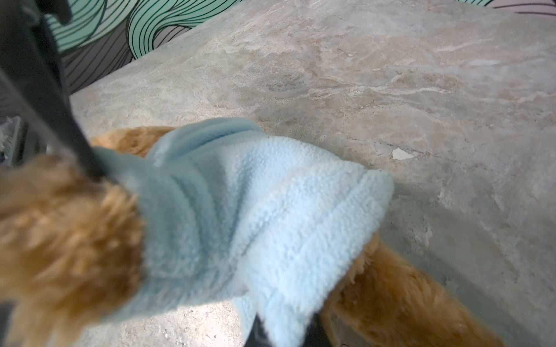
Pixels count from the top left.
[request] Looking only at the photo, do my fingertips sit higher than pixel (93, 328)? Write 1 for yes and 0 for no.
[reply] 1.
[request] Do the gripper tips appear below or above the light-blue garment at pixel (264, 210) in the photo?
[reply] Below.
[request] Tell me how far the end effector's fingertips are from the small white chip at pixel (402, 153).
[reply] About 18.7 centimetres.
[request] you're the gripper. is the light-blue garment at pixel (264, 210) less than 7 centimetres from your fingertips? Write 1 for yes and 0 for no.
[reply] 1
